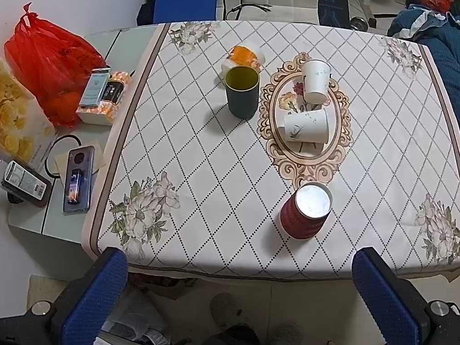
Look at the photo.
To crop the bottle located at [18, 180] out of the photo while keeping the dark green cup located at [240, 80], which edge should you trim from: bottom or top? Answer: Bottom
If the robot must leave behind whichever item appears nearer the top of the photo, which of the red paper cup located at [303, 215] or the dark green cup located at [240, 80] does it take? Answer: The red paper cup
Which side of the bottle located at [18, 180], right or left in the image, would need padding to protect it from a sideways knock against the dark green cup located at [240, 80]? Answer: Right
